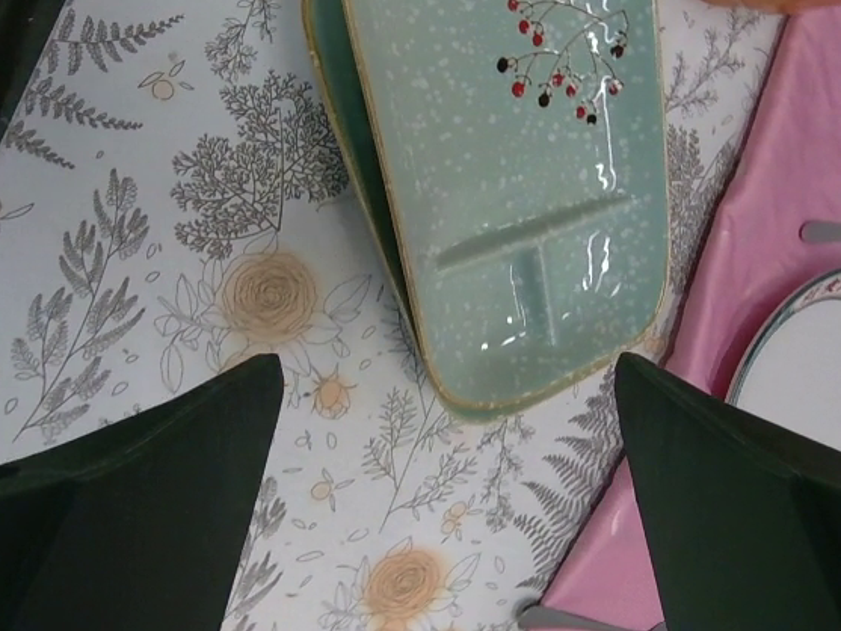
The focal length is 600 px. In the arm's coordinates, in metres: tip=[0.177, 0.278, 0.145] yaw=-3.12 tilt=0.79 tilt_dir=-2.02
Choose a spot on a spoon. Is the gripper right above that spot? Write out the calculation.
Spoon: at (536, 616)
Spot straight below the gripper: (330, 286)
Gap right in the picture ≈ 0.116 m
Gap up in the picture ≈ -0.208 m
Picture right, in the arm's axes = (cos(yaw), sin(yaw)) = (cos(-3.12), sin(-3.12)) = (-1.000, -0.022)
Picture up, in the arm's axes = (-sin(yaw), cos(yaw)) = (0.022, -1.000)
Move = gap right × picture right + gap up × picture up = 0.116 × (-1.000, -0.022) + (-0.208) × (0.022, -1.000) = (-0.121, 0.205) m
Target = tip + move = (0.177, 0.278) + (-0.121, 0.205) = (0.056, 0.483) m
Length of the move = √((-0.121)² + 0.205²) = 0.238 m
Lined up (within 0.02 m)? 0.238 ≥ 0.02, so no
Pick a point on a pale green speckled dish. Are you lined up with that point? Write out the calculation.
Pale green speckled dish: at (503, 38)
Spot straight below the gripper: (330, 286)
Gap right in the picture ≈ 0.066 m
Gap up in the picture ≈ 0.104 m
Picture right, in the arm's axes = (cos(yaw), sin(yaw)) = (cos(-3.12), sin(-3.12)) = (-1.000, -0.022)
Picture up, in the arm's axes = (-sin(yaw), cos(yaw)) = (0.022, -1.000)
Move = gap right × picture right + gap up × picture up = 0.066 × (-1.000, -0.022) + 0.104 × (0.022, -1.000) = (-0.064, -0.105) m
Target = tip + move = (0.177, 0.278) + (-0.064, -0.105) = (0.113, 0.173) m
Length of the move = √((-0.064)² + (-0.105)²) = 0.123 m
Lined up (within 0.02 m)? 0.123 ≥ 0.02, so no
